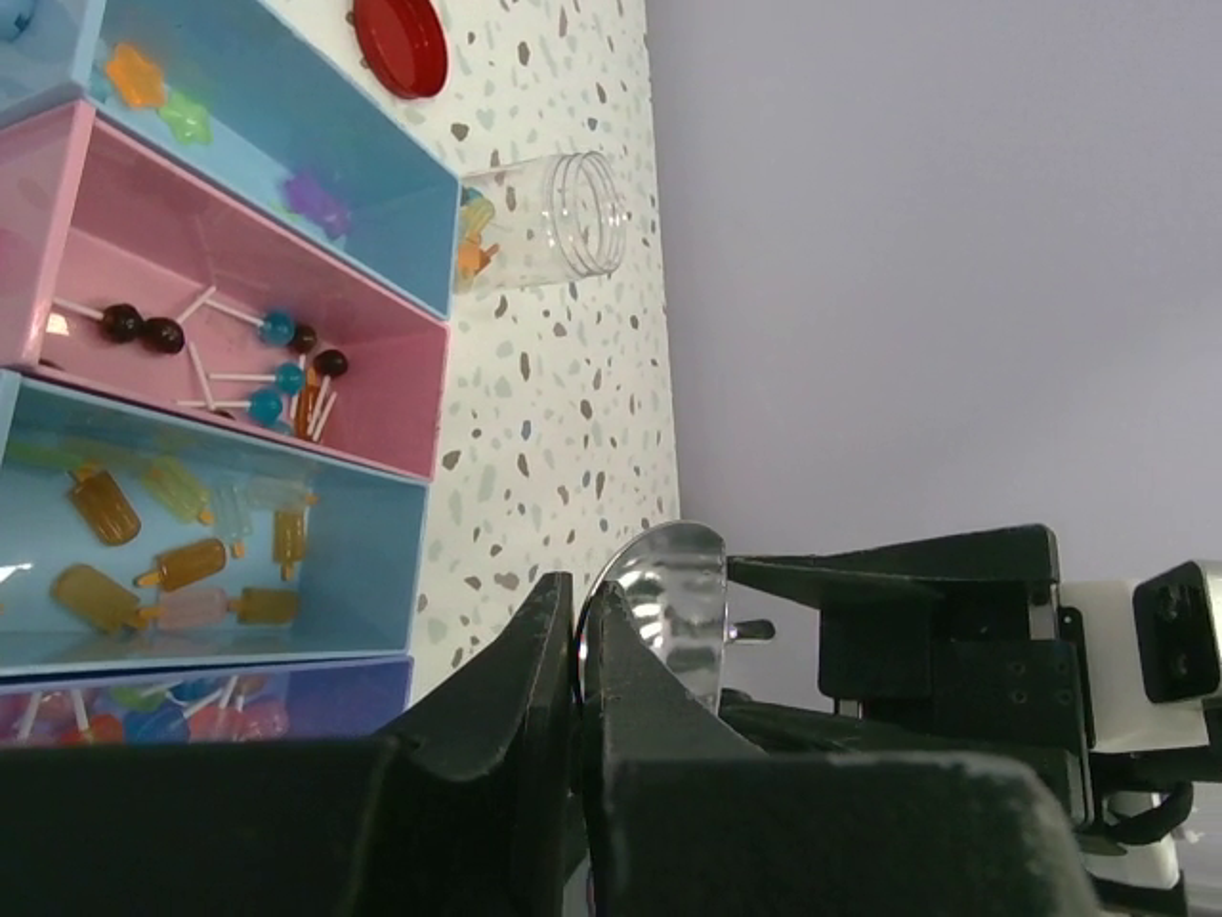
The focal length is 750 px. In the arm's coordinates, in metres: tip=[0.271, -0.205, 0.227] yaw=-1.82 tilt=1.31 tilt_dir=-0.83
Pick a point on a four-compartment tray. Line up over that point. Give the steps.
Four-compartment tray: pixel (62, 434)
Spot straight below the gripper: (9, 566)
Error right in the image ≈ 0.008 m
Error up in the image ≈ 0.043 m
Image right, in the arm's axes = (cos(yaw), sin(yaw)) = (cos(-1.82), sin(-1.82)) = (-0.247, -0.969)
Image up, in the arm's axes = (-sin(yaw), cos(yaw)) = (0.969, -0.247)
Move = error right · image right + error up · image up = 0.008 · (-0.247, -0.969) + 0.043 · (0.969, -0.247) = (0.040, -0.018) m
New position = tip + move = (0.271, -0.205) + (0.040, -0.018) = (0.311, -0.223) m
Length of the move = √(0.040² + (-0.018)²) = 0.044 m
Already lined up (within 0.02 m)? 0.044 ≥ 0.02, so no
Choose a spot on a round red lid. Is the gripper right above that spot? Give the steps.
Round red lid: pixel (401, 37)
Spot straight below the gripper: (9, 566)
Error right in the image ≈ 0.167 m
Error up in the image ≈ 0.291 m
Image right, in the arm's axes = (cos(yaw), sin(yaw)) = (cos(-1.82), sin(-1.82)) = (-0.247, -0.969)
Image up, in the arm's axes = (-sin(yaw), cos(yaw)) = (0.969, -0.247)
Move = error right · image right + error up · image up = 0.167 · (-0.247, -0.969) + 0.291 · (0.969, -0.247) = (0.241, -0.234) m
New position = tip + move = (0.271, -0.205) + (0.241, -0.234) = (0.512, -0.439) m
Length of the move = √(0.241² + (-0.234)²) = 0.336 m
Lined up (within 0.02 m)? 0.336 ≥ 0.02, so no
